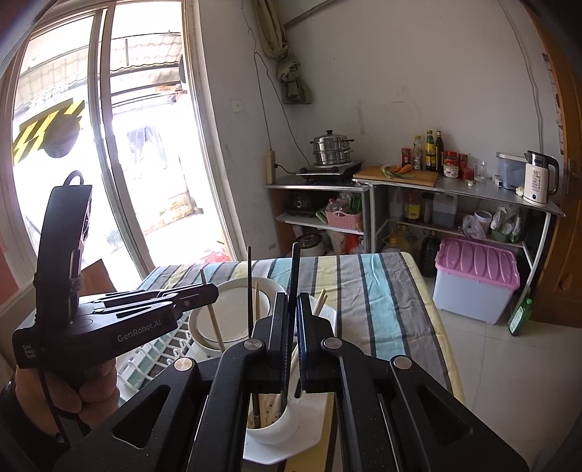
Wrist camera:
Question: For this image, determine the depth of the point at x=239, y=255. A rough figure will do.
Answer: about 63 in

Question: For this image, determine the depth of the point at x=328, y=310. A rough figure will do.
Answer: about 14 in

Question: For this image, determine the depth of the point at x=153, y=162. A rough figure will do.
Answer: about 94 in

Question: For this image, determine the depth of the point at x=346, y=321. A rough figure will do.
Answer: about 14 in

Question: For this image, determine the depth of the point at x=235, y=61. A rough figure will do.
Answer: about 43 in

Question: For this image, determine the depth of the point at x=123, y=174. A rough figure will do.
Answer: about 36 in

